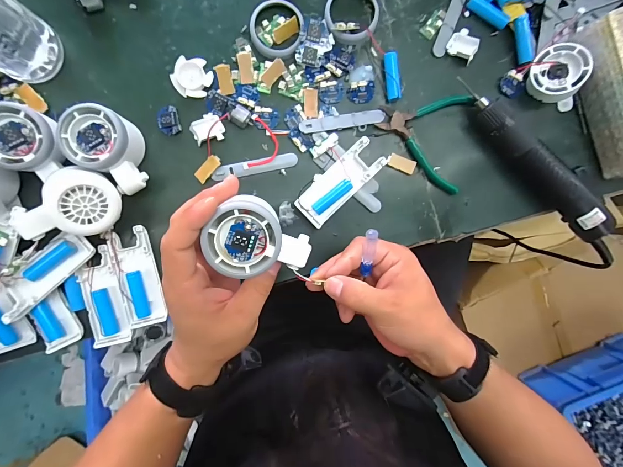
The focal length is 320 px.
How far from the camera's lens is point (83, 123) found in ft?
0.967

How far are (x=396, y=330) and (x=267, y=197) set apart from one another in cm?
19.4

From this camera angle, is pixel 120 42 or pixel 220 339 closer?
pixel 220 339

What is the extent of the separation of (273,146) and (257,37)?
115mm

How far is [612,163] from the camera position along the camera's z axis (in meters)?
0.362

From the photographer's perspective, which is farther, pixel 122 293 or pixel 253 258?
pixel 122 293

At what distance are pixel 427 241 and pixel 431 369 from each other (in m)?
0.143

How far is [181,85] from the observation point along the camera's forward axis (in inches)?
13.17

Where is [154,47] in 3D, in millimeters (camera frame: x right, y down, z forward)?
(-166, -198, 339)

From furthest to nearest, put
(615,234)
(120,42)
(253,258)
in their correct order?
(615,234), (120,42), (253,258)

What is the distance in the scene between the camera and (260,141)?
13.86 inches

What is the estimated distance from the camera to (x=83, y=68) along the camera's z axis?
0.339 m

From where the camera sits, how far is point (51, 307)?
1.094 ft

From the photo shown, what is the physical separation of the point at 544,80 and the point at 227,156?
1.168 feet

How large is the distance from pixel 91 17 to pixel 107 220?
21.6 cm

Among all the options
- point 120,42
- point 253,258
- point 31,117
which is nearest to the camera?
point 253,258

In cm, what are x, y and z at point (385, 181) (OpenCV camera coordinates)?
(8.4, -5.9, 36.3)

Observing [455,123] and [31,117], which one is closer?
[31,117]

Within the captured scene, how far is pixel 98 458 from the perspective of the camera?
26.8 centimetres

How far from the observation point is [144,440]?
0.273 meters

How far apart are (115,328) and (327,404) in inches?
9.29

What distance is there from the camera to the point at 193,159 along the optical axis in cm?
35.1

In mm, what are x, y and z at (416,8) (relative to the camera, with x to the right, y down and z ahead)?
(118, -253, 358)
